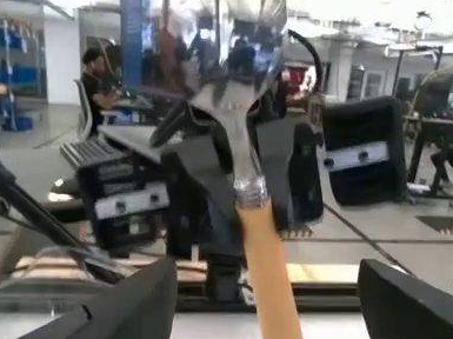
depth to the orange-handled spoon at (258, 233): 15.0 cm
